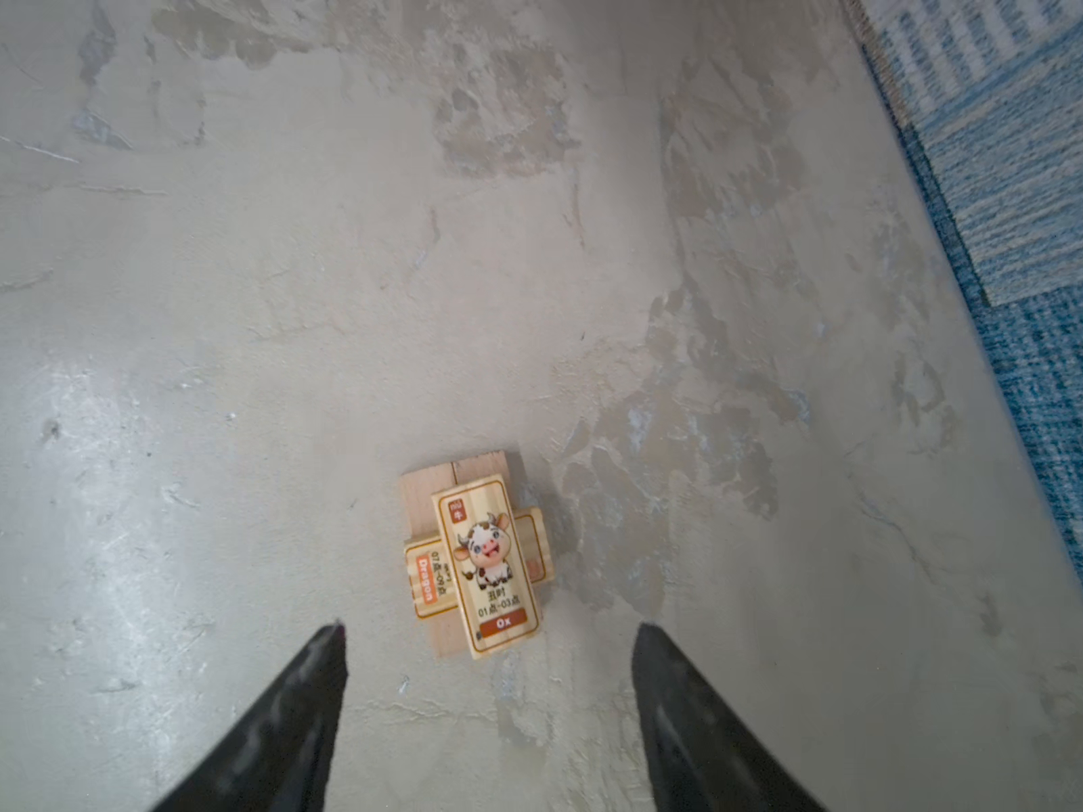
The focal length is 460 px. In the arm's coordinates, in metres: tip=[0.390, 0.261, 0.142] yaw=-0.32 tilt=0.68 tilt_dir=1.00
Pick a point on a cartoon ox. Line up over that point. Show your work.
Cartoon ox: at (486, 545)
Spot straight below the gripper: (439, 576)
Gap right in the picture ≈ 0.017 m
Gap up in the picture ≈ 0.013 m
Picture right, in the arm's axes = (cos(yaw), sin(yaw)) = (cos(-0.32), sin(-0.32)) = (0.949, -0.315)
Picture up, in the arm's axes = (-sin(yaw), cos(yaw)) = (0.315, 0.949)
Move = gap right · picture right + gap up · picture up = 0.017 · (0.949, -0.315) + 0.013 · (0.315, 0.949) = (0.020, 0.007) m
Goal = tip + move = (0.390, 0.261) + (0.020, 0.007) = (0.410, 0.268) m
Length of the move = √(0.020² + 0.007²) = 0.021 m
Lined up already (within 0.02 m)? 0.021 ≥ 0.02, so no
